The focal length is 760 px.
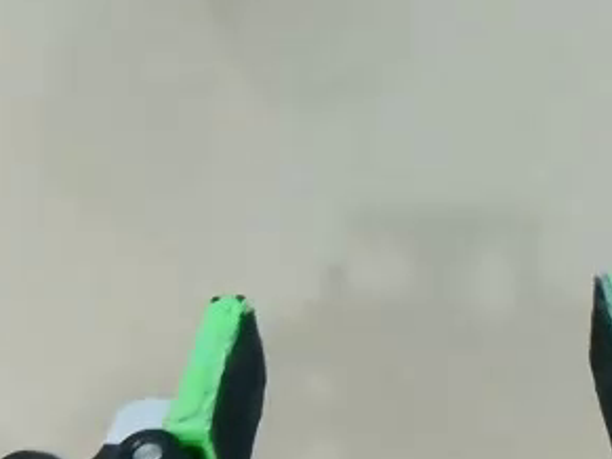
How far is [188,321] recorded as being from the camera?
324 millimetres

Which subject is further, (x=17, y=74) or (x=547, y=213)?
(x=17, y=74)

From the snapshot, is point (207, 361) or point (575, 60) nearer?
point (207, 361)

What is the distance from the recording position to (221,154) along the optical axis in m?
0.327

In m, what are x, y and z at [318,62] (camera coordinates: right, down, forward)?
(0.005, -0.072, 0.325)

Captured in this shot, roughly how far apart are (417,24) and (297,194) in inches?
3.59

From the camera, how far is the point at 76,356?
0.328m

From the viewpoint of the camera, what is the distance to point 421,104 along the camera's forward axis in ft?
1.052

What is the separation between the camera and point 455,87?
32.0cm

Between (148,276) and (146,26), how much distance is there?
11.1 cm

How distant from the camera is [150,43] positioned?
1.089ft

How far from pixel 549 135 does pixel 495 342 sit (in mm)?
92

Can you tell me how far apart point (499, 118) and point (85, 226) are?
0.187m

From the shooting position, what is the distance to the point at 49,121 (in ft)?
1.096

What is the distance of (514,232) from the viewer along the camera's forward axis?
315 mm

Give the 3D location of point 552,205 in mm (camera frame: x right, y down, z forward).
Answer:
(105, -9, 314)

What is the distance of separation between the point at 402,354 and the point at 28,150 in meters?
0.189

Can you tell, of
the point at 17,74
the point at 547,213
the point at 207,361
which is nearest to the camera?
the point at 207,361

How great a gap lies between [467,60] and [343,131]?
0.063 meters

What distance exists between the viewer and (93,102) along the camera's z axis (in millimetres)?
333

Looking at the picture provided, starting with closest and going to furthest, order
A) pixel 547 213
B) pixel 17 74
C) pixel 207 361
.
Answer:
pixel 207 361 → pixel 547 213 → pixel 17 74

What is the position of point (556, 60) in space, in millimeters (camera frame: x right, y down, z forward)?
(109, -74, 317)
